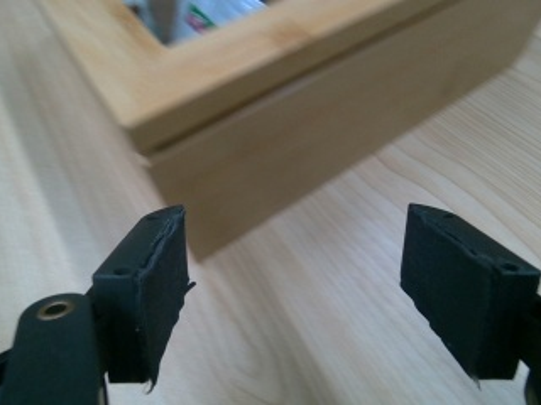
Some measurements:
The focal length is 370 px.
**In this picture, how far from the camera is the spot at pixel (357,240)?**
172 mm.

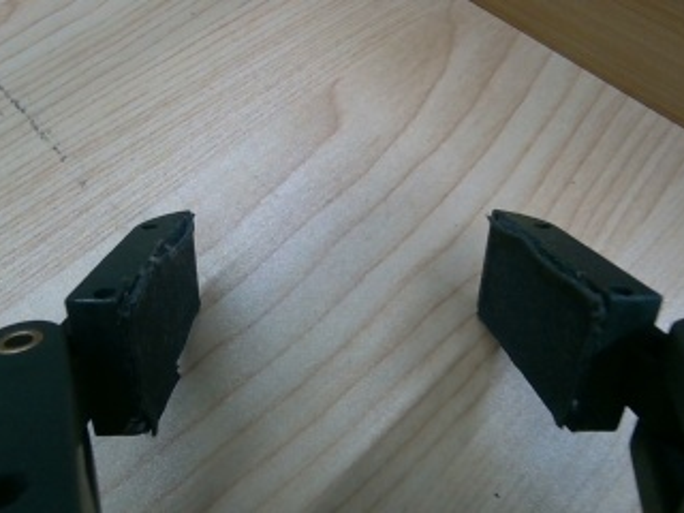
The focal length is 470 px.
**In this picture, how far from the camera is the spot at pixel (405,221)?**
116 mm.

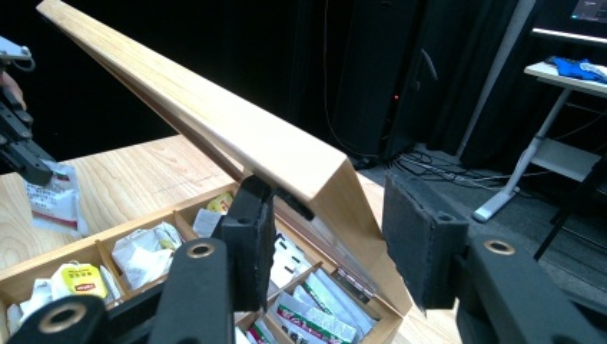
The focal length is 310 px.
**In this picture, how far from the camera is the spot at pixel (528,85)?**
1724 mm.

